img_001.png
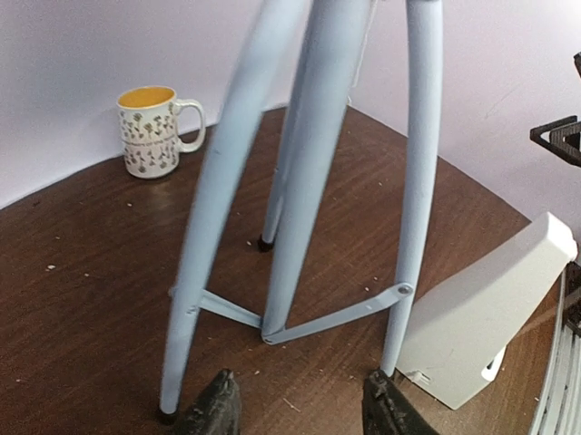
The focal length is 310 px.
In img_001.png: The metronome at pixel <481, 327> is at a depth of 8 inches.
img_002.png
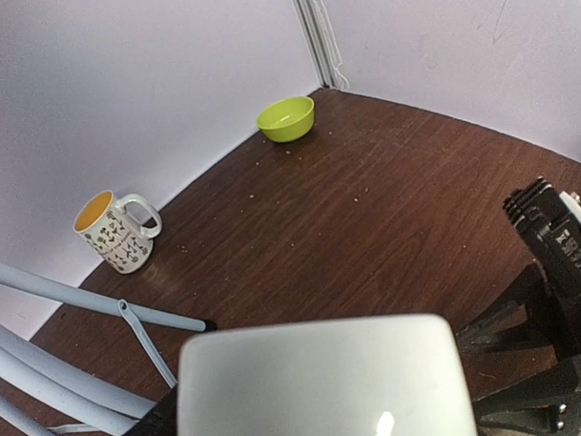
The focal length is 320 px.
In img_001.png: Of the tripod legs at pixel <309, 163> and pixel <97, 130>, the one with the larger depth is pixel <97, 130>.
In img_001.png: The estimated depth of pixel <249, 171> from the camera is 19 inches.
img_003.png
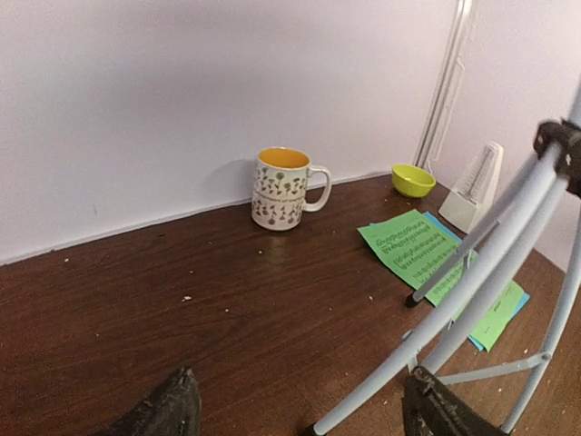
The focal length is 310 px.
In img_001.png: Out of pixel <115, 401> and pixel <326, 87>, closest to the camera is pixel <326, 87>.
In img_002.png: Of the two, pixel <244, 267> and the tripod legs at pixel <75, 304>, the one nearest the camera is the tripod legs at pixel <75, 304>.
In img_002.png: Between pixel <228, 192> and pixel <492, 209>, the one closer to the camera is pixel <492, 209>.
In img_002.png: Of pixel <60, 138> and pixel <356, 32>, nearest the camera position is pixel <60, 138>.
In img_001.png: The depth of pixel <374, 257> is 15 inches.
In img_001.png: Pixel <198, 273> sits 5 inches from the camera.
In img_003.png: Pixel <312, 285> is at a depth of 17 inches.
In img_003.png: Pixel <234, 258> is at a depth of 18 inches.
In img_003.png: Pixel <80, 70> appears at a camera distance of 12 inches.
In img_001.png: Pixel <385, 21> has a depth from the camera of 25 inches.
